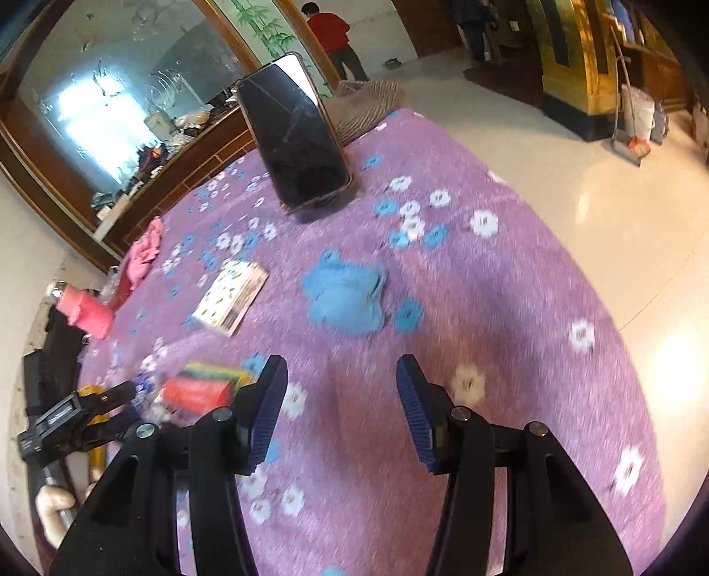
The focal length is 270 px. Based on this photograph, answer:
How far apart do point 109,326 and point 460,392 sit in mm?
659

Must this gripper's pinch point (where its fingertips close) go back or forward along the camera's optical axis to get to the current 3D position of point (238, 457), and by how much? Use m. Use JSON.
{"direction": "back", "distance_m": 0.066}

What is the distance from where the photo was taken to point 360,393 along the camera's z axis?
162mm

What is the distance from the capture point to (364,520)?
0.114 meters

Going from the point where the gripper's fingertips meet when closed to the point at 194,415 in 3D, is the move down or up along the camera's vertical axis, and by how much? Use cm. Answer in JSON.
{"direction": "down", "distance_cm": 7.5}

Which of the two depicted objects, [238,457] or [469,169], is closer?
[238,457]

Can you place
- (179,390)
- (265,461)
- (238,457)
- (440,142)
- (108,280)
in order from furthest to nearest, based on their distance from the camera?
(108,280) > (440,142) > (179,390) > (265,461) > (238,457)

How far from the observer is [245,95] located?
211mm

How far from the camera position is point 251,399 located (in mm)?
84

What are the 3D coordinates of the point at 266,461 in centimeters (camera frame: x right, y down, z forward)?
(-5.2, 12.0, 16.0)

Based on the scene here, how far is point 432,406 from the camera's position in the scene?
3.12 inches

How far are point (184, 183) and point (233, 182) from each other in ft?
2.444

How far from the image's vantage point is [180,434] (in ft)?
0.223

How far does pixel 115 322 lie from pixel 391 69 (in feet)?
14.694

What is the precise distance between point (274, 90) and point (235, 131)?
0.915 m

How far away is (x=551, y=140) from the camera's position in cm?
114.2

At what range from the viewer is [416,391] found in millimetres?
89

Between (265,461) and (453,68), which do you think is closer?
(265,461)

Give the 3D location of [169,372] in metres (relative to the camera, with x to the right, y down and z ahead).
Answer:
(-0.196, 0.094, 0.259)

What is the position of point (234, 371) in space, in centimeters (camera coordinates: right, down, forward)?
(-8.6, 6.5, 20.3)

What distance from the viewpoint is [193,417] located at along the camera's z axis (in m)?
0.201

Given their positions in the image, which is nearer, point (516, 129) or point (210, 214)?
point (210, 214)

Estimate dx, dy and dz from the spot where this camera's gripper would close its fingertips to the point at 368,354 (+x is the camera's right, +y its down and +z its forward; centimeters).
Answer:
(1.7, 0.5, 4.5)

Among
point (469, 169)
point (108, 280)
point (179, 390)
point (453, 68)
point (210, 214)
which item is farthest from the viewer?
point (453, 68)

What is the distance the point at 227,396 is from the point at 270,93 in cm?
27.2

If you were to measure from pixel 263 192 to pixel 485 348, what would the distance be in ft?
1.193

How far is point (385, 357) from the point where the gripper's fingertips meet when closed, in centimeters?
4.8
